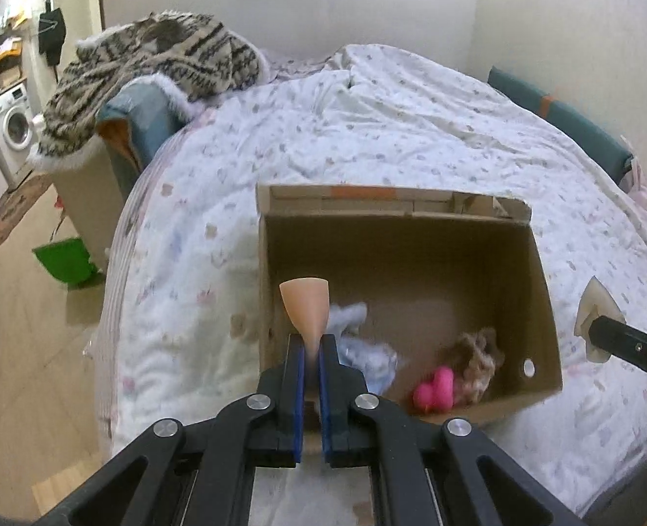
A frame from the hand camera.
Question: What's the camera's distance to the spot at pixel x=229, y=426?
Answer: 6.8 cm

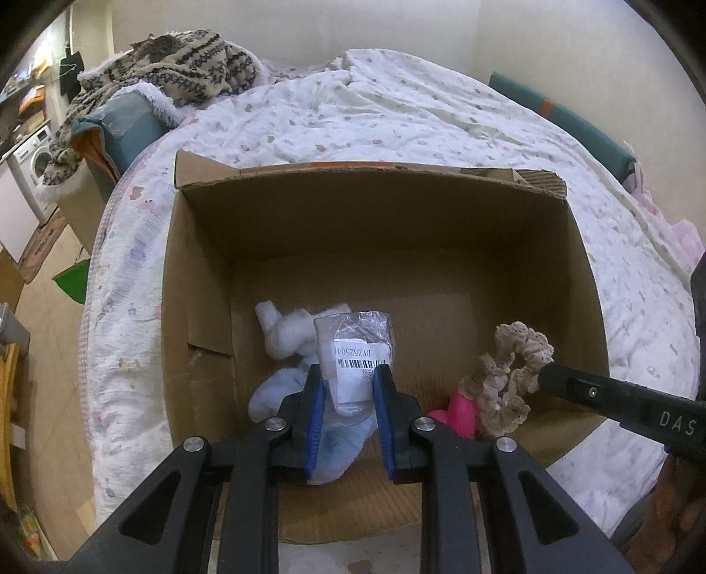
Question: What's the camera's distance to the spot at pixel x=298, y=253?
Answer: 22.0 cm

